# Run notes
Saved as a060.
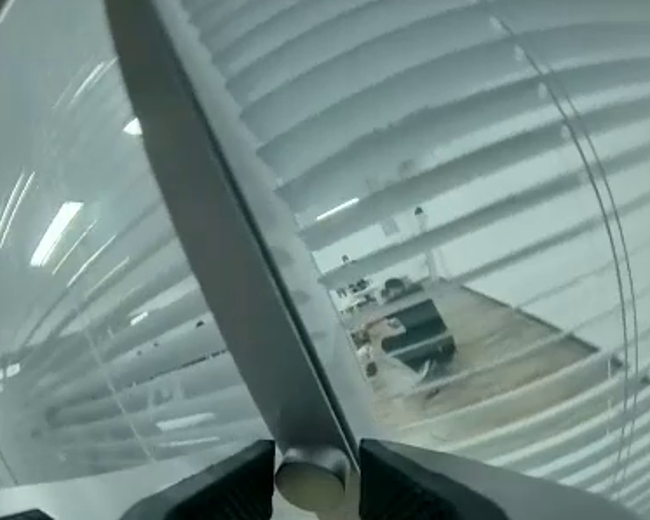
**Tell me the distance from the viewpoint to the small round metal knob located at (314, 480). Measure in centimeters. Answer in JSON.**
{"value_cm": 8}

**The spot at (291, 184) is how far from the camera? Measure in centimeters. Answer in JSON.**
{"value_cm": 12}

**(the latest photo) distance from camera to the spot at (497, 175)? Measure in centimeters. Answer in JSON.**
{"value_cm": 10}

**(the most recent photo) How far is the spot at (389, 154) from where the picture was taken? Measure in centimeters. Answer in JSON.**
{"value_cm": 11}

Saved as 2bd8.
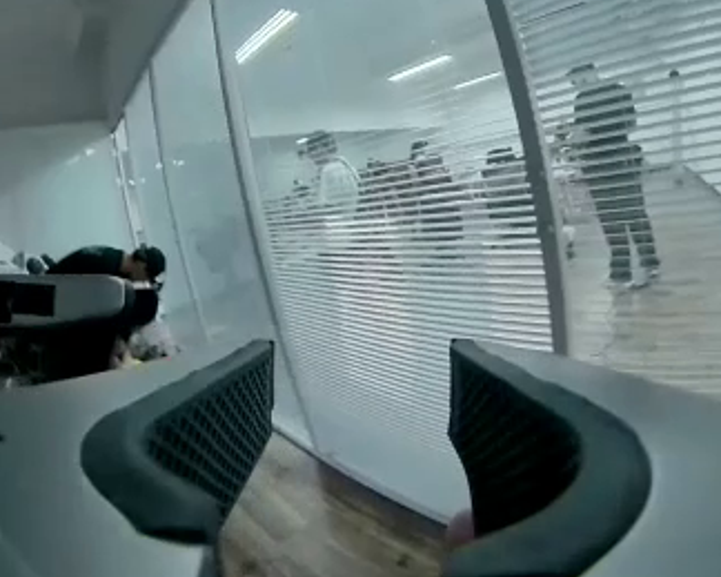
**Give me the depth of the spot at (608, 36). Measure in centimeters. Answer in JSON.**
{"value_cm": 37}

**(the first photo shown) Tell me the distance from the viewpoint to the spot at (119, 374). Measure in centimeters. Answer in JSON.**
{"value_cm": 16}

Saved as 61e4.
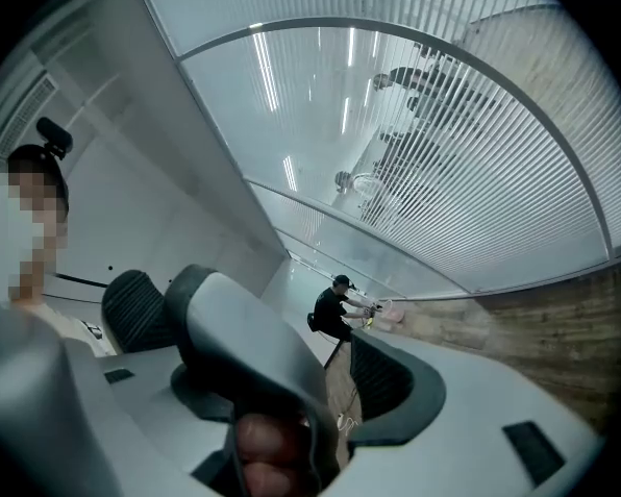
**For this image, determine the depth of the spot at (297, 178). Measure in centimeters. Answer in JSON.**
{"value_cm": 102}

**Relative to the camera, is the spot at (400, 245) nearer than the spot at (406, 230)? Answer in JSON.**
{"value": false}

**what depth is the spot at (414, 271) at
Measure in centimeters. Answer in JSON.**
{"value_cm": 128}

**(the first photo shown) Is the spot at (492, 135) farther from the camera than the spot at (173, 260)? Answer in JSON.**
{"value": false}

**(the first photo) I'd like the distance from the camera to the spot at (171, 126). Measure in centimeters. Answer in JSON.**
{"value_cm": 11}

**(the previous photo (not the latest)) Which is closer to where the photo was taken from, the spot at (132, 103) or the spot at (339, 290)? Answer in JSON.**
{"value": "spot at (339, 290)"}

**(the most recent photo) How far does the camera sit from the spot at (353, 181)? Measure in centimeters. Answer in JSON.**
{"value_cm": 81}

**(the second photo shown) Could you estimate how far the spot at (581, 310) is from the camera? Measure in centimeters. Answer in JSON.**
{"value_cm": 62}

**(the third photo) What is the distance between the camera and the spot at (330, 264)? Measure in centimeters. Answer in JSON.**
{"value_cm": 263}

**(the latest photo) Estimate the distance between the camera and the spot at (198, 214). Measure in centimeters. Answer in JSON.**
{"value_cm": 187}

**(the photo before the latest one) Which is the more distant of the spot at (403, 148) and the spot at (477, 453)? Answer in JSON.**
{"value": "spot at (403, 148)"}

